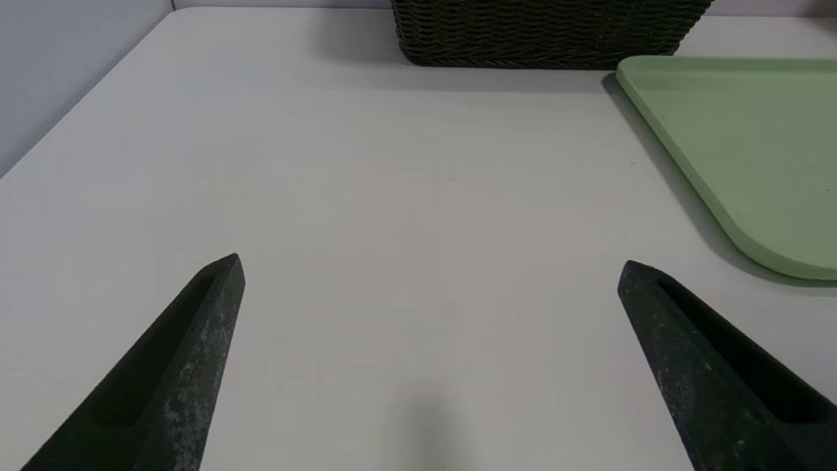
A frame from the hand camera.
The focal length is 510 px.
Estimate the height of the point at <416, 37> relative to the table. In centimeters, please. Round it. roughly 3 centimeters
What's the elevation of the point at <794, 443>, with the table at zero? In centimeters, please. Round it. roughly 11 centimeters
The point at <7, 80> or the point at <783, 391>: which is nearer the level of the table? the point at <7, 80>
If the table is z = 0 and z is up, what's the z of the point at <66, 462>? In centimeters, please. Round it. roughly 11 centimeters
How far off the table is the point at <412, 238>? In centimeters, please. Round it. roughly 0 centimeters
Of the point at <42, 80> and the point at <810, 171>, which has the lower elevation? the point at <810, 171>
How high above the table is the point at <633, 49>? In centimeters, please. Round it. roughly 2 centimeters
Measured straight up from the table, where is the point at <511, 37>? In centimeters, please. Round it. roughly 3 centimeters
